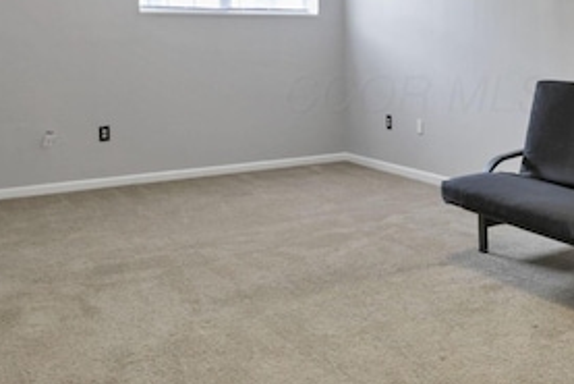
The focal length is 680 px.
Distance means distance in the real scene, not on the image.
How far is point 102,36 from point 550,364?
4.43 metres

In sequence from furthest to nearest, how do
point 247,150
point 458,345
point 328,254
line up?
point 247,150 → point 328,254 → point 458,345

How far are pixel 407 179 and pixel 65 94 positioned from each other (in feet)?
8.84

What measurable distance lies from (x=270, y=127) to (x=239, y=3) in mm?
1132

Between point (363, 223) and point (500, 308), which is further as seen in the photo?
point (363, 223)

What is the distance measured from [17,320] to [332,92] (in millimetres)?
3936

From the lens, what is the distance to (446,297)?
280 centimetres

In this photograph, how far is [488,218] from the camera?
322cm

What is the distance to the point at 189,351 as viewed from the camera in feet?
8.25

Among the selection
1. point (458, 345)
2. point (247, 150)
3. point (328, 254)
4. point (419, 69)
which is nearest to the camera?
point (458, 345)

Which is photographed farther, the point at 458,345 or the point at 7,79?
the point at 7,79

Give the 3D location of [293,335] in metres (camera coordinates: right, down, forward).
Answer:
(0.04, 0.50, 2.58)

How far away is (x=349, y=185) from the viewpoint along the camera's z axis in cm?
520

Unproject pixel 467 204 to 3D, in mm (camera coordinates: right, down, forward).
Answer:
(848, 62, 3120)

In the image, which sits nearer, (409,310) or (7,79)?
(409,310)

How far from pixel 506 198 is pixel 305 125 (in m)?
3.52

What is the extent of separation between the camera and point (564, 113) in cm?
318

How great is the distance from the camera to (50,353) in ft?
8.53

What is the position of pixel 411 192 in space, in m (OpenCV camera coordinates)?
(0.91, 0.00, 4.88)

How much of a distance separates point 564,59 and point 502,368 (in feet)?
7.32

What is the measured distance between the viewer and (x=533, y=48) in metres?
3.92

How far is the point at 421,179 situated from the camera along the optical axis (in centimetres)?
523

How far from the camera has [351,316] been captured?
8.85 feet
